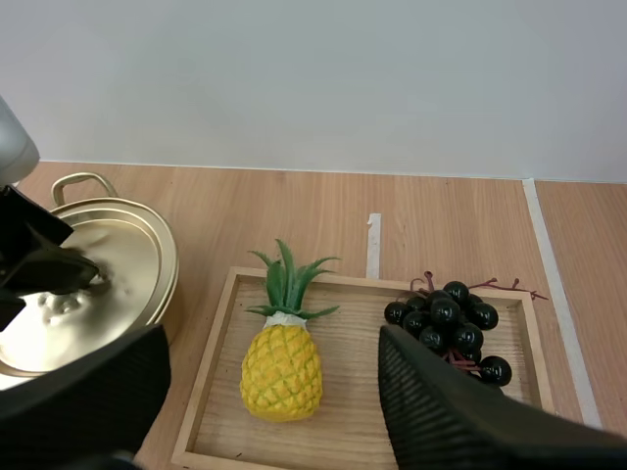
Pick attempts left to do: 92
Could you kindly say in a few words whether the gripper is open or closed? The gripper is open.
Quick one: depth of the point at (501, 41)? In millimeters, please. Return JSON. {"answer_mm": 297}
In this picture, how far from the camera is the pineapple near (281, 370)? In millimeters, please. Return JSON. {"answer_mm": 248}
150 millimeters: is the point at (171, 290) farther than that from the camera? Return JSON. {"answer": true}
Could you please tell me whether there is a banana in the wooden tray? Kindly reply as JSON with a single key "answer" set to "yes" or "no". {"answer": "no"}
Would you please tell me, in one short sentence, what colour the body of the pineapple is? The body of the pineapple is yellow.
Along the viewing direction, how far away is the point at (72, 119)? In millimeters, please. Return JSON. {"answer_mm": 424}
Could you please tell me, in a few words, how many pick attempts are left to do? 92 pick attempts
